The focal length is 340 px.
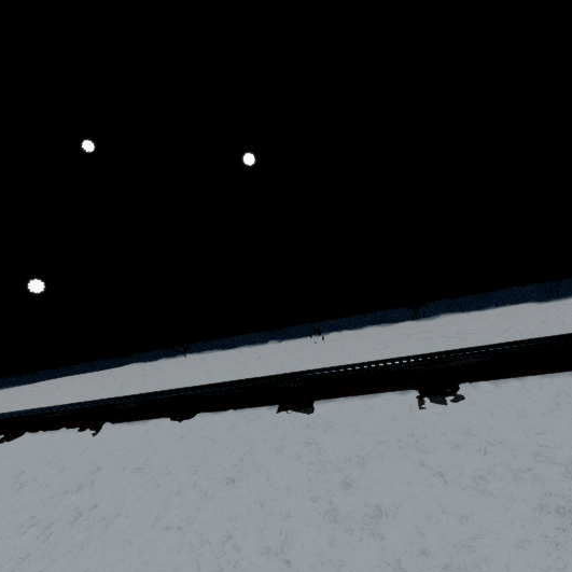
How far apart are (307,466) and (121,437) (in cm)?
159

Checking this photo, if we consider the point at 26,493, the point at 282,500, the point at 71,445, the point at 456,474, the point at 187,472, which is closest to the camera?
the point at 456,474

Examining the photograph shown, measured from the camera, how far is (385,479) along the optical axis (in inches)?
64.3

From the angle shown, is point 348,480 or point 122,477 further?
point 122,477

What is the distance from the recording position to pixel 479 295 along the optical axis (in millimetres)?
3669

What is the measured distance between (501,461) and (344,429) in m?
0.80

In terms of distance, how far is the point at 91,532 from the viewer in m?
1.78

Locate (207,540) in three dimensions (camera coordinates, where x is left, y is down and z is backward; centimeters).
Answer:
(37, 119, -155)

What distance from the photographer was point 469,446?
166 centimetres

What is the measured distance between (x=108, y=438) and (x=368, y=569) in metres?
2.18

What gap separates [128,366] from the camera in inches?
175

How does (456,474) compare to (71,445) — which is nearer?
(456,474)

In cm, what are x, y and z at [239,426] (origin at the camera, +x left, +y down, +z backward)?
(32, 98, -232)

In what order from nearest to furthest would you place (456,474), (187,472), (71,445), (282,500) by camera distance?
(456,474)
(282,500)
(187,472)
(71,445)

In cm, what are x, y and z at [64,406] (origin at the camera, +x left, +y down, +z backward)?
(195, 108, -298)

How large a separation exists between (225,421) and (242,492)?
0.69 meters

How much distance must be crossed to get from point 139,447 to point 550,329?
307 centimetres

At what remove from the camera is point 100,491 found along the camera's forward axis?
2.06m

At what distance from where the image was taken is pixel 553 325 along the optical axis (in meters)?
2.47

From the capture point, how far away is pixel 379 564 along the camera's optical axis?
4.07 ft

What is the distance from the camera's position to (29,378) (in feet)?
18.0

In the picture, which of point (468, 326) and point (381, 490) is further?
point (468, 326)

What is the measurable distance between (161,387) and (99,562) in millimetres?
1708
